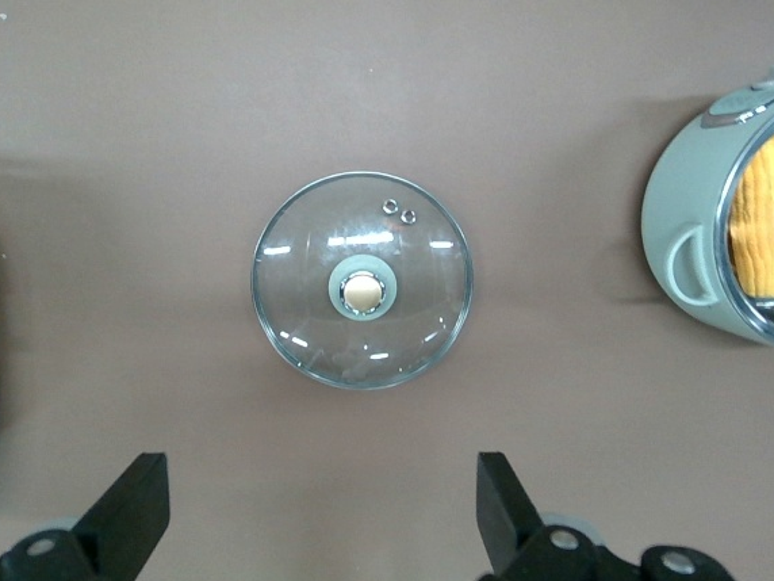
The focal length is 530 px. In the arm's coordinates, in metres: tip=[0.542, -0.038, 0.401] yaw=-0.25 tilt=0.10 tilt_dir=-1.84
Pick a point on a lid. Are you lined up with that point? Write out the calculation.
Lid: at (364, 281)
Spot straight below the gripper: (348, 253)
Gap right in the image ≈ 0.017 m
Gap up in the image ≈ -0.025 m
Image right, in the arm's axes = (cos(yaw), sin(yaw)) = (cos(-0.25), sin(-0.25)) = (0.969, -0.247)
Image up, in the arm's axes = (-sin(yaw), cos(yaw)) = (0.247, 0.969)
Move = gap right · image right + gap up · image up = 0.017 · (0.969, -0.247) + (-0.025) · (0.247, 0.969) = (0.010, -0.028) m
New position = tip + move = (0.542, -0.038) + (0.010, -0.028) = (0.552, -0.066) m
Distance to move = √(0.010² + (-0.028)²) = 0.030 m
Lined up (within 0.02 m)? 0.030 ≥ 0.02, so no
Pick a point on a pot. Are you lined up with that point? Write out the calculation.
Pot: at (692, 226)
Spot straight below the gripper: (348, 253)
Gap right in the image ≈ 0.298 m
Gap up in the image ≈ 0.036 m
Image right, in the arm's axes = (cos(yaw), sin(yaw)) = (cos(-0.25), sin(-0.25)) = (0.969, -0.247)
Image up, in the arm's axes = (-sin(yaw), cos(yaw)) = (0.247, 0.969)
Move = gap right · image right + gap up · image up = 0.298 · (0.969, -0.247) + 0.036 · (0.247, 0.969) = (0.298, -0.039) m
New position = tip + move = (0.542, -0.038) + (0.298, -0.039) = (0.840, -0.077) m
Distance to move = √(0.298² + (-0.039)²) = 0.301 m
Lined up (within 0.02 m)? 0.301 ≥ 0.02, so no
